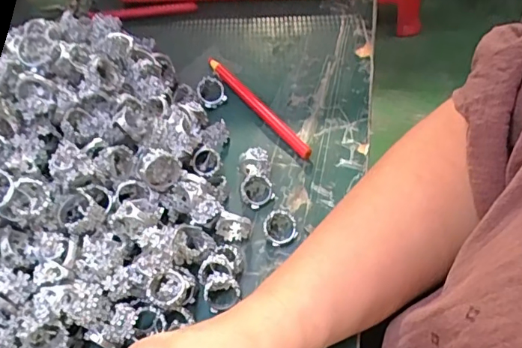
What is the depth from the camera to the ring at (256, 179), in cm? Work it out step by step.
Edge pixels: (250, 147), (258, 210)
True size parallel to the image plane ≈ 4.5 cm
Size in pixels = √((258 − 250)² + (210 − 147)²) = 64 px
Focal length ≈ 490 px
Depth = focal length × true size ÷ size in pixels = 490 × 4.5 ÷ 64 = 34.5 cm
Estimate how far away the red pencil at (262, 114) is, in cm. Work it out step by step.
Edge pixels: (209, 58), (309, 157)
True size parallel to the image plane ≈ 11.5 cm
Size in pixels = √((309 − 209)² + (157 − 58)²) = 141 px
Depth = focal length × true size ÷ size in pixels = 490 × 11.5 ÷ 141 = 40.0 cm
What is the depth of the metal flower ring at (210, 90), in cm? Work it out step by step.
Edge pixels: (204, 76), (218, 107)
True size parallel to the image plane ≈ 2.8 cm
Size in pixels = √((218 − 204)² + (107 − 76)²) = 34 px
Depth = focal length × true size ÷ size in pixels = 490 × 2.8 ÷ 34 = 40.4 cm
